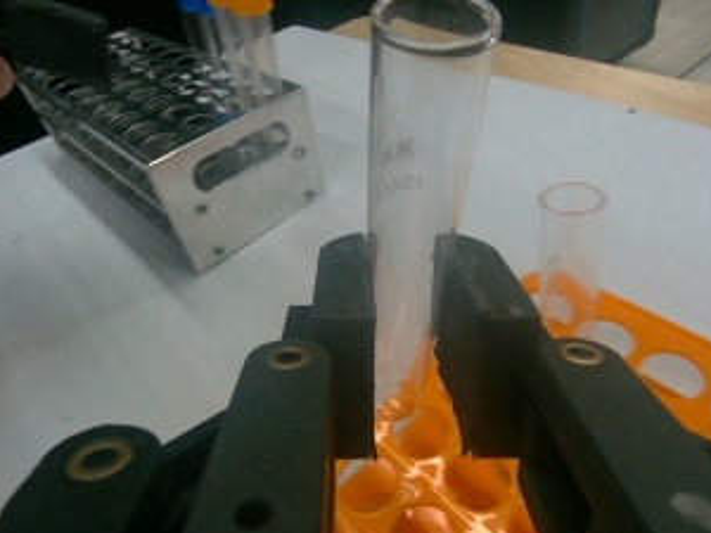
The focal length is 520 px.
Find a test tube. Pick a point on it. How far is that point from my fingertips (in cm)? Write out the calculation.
Where the fingertips would meet: at (407, 314), depth ≈ 11.2 cm
Test tube: at (572, 202), depth ≈ 12.3 cm
Forward = object depth - fingertip depth = 12.3 - 11.2 = 1.1 cm
Right of the fingertips ≈ 4.1 cm
Down from the fingertips ≈ -2.6 cm
Total distance = √(forward² + right² + down²) = √(1.1² + 4.1² + (-2.6)²) = 5.0 cm
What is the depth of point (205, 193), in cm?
28.1
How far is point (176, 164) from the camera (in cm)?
26.3
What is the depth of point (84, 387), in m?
0.26
